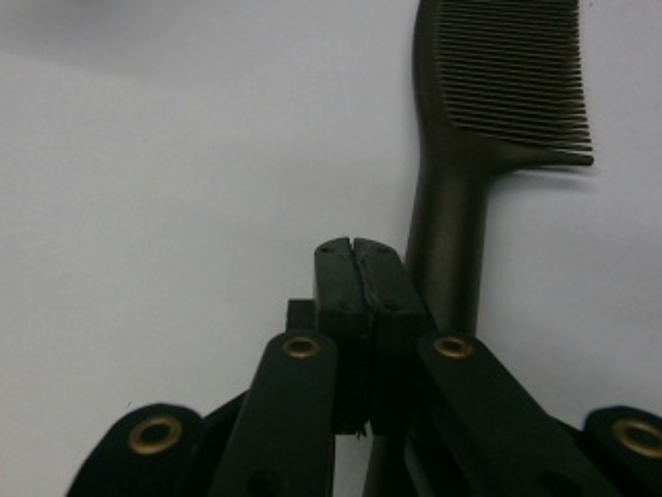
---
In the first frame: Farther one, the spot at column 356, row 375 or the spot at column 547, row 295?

That would be the spot at column 547, row 295.

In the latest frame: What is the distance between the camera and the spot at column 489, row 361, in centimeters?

Maybe 6.6 centimetres.

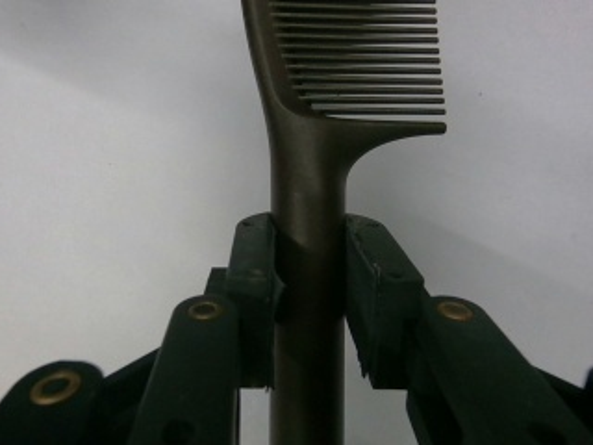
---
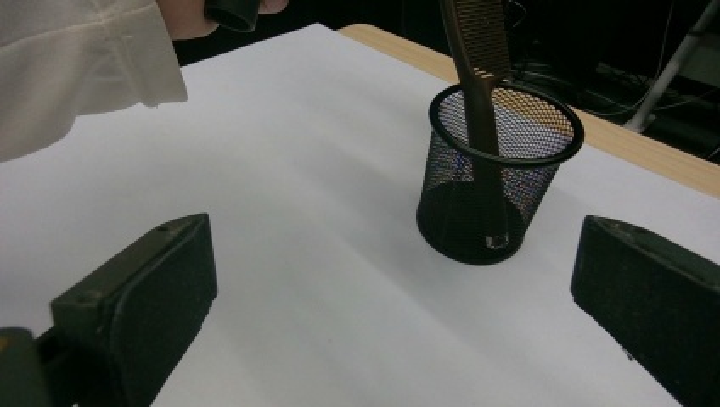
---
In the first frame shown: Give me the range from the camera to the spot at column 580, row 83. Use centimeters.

It's 13.8 centimetres away.

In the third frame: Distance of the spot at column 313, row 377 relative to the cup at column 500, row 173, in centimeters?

About 15.6 centimetres.

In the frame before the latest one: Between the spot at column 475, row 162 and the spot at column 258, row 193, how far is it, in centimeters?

They're about 8.7 centimetres apart.

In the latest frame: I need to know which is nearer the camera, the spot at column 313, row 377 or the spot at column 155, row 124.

The spot at column 313, row 377, by the look of it.

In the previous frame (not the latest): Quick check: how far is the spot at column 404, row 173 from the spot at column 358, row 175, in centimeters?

Best guess: 1.8 centimetres.

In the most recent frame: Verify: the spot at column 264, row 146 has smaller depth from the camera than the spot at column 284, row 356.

No.

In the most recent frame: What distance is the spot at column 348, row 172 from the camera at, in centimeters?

About 33.3 centimetres from the camera.

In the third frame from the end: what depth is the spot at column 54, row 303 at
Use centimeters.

Close to 13.3 centimetres.

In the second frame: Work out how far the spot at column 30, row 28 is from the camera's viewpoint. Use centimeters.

18.6 centimetres, roughly.

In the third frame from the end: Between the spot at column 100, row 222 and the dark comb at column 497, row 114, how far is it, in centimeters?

Straight line: 12.4 centimetres.

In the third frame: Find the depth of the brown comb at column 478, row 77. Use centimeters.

Around 22.6 centimetres.

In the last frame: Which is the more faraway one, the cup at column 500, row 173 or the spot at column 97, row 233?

The spot at column 97, row 233, I'd say.

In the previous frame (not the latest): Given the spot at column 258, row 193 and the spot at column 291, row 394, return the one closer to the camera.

I'd say the spot at column 291, row 394.

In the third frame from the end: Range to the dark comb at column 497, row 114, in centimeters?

I'd say 11.4 centimetres.

